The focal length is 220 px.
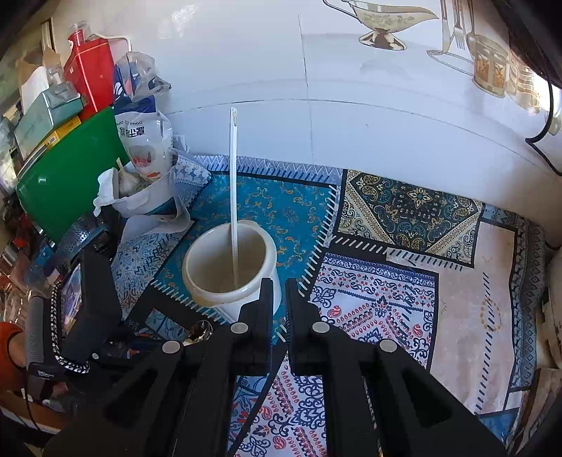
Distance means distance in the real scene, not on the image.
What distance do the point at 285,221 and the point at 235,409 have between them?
278 millimetres

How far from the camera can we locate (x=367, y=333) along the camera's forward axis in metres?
0.214

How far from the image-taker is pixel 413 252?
270 millimetres

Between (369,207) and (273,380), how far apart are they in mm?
275

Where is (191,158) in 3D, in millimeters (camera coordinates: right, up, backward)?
(-140, 124, -331)

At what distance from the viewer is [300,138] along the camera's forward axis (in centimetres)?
30.7

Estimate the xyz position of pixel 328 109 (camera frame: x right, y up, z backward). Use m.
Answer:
(0.072, 0.166, -0.254)

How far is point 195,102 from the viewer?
1.050ft

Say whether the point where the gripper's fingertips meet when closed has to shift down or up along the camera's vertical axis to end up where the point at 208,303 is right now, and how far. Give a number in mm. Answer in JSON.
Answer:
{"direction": "down", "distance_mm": 23}

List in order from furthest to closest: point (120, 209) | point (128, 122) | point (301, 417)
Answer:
point (120, 209) > point (128, 122) > point (301, 417)

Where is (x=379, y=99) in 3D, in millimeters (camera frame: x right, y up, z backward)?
(131, 167, -211)

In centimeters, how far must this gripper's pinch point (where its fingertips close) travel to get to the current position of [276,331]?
13.0

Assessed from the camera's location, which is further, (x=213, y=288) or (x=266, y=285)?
(x=213, y=288)

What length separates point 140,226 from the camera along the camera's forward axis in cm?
30.9

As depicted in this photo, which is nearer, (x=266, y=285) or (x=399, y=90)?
(x=266, y=285)

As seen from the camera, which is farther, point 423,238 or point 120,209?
point 120,209

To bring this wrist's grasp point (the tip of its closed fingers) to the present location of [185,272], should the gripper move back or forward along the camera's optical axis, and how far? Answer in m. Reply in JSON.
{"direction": "forward", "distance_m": 0.063}

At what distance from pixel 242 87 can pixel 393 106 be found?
0.714 ft

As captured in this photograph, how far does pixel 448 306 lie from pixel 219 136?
460 millimetres

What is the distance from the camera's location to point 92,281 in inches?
4.32

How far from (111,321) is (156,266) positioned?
0.763 ft

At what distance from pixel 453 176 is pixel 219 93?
1.266 feet

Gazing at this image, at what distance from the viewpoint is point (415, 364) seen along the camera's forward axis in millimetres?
53

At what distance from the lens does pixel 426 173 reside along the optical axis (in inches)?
9.85

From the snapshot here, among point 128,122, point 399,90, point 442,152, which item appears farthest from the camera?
point 128,122

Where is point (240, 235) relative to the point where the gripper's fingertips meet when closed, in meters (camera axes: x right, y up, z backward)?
(-0.037, 0.033, -0.094)

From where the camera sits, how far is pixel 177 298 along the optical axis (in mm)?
278
